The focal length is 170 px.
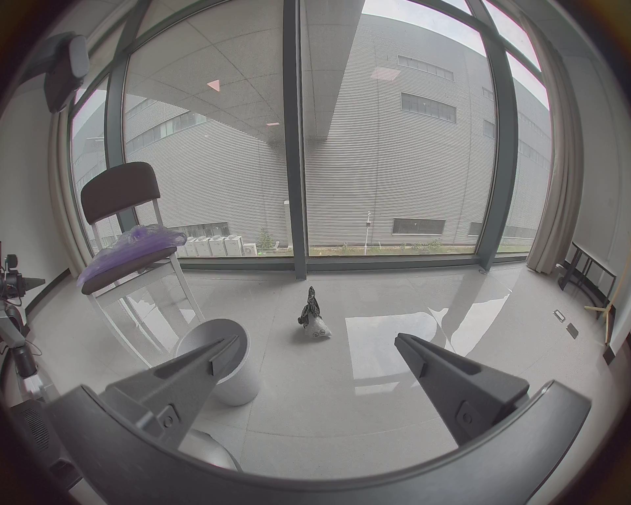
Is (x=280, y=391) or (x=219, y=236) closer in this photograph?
(x=280, y=391)

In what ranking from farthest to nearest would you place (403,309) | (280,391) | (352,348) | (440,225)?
(440,225)
(403,309)
(352,348)
(280,391)

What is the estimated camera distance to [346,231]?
3.407 feet

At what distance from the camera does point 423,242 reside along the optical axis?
3.413ft

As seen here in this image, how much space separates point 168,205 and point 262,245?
0.802 m

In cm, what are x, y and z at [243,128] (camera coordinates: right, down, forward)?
(-40.6, -71.2, 79.8)

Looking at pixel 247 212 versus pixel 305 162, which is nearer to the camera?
pixel 305 162

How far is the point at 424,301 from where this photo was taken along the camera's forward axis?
31.13 inches

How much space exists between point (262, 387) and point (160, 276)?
20.57 inches

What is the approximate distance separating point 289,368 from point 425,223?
1.106 m

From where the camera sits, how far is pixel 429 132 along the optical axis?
74.4 cm

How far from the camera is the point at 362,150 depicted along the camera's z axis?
2.727 ft

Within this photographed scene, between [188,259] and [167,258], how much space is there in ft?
2.701

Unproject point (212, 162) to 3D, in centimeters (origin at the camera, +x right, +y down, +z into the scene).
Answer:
(-63.0, -56.2, 88.7)

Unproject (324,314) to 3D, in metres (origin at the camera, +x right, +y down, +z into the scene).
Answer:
(0.047, 0.287, 0.782)

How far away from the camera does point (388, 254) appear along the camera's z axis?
1.092 meters

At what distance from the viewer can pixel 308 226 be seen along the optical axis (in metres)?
1.036

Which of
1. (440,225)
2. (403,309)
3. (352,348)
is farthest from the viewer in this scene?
(440,225)

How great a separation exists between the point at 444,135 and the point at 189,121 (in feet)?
5.169

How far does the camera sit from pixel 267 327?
72.0 cm

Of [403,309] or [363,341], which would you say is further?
[403,309]

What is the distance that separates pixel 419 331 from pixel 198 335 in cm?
84.7

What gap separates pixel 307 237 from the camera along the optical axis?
3.400ft
